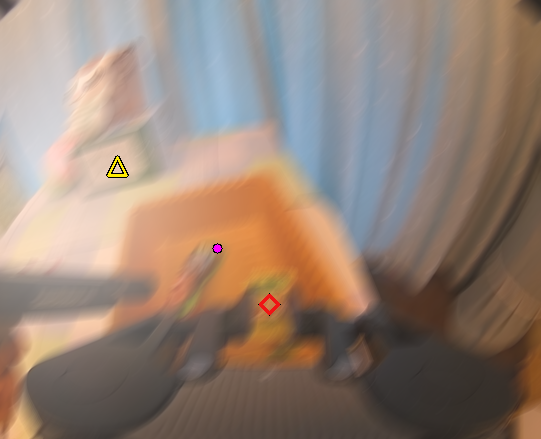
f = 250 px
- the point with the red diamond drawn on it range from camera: 13.5 cm.
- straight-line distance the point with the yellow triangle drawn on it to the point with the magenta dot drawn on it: 32.1 cm.
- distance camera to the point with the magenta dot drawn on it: 34.2 cm.
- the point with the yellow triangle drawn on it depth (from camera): 45.4 cm.
